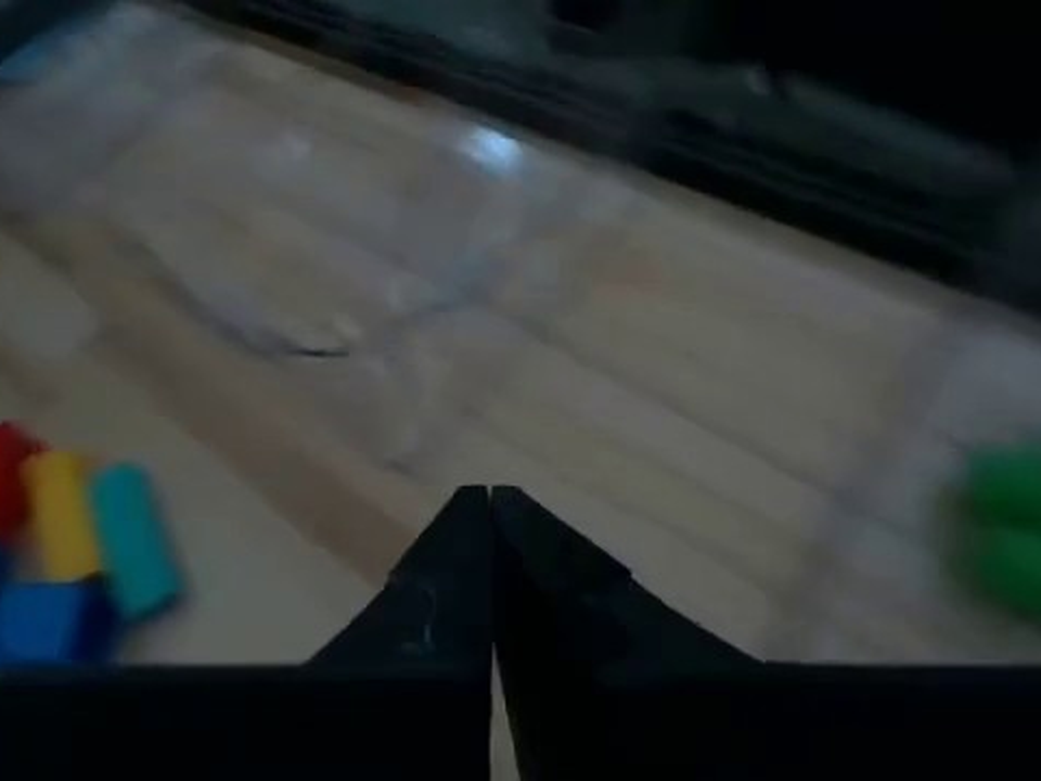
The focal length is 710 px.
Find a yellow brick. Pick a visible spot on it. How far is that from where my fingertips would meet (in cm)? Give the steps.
Where the fingertips would meet: at (492, 513), depth ≈ 10.9 cm
Yellow brick: at (55, 469), depth ≈ 33.8 cm
Forward = object depth − fingertip depth = 33.8 − 10.9 = 22.9 cm
Right of the fingertips ≈ -18.8 cm
Down from the fingertips ≈ 1.8 cm
Distance = √(forward² + right² + down²) = √(22.9² + (-18.8)² + 1.8²) = 29.7 cm
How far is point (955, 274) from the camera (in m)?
0.327
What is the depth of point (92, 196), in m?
0.474
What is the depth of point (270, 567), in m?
0.310
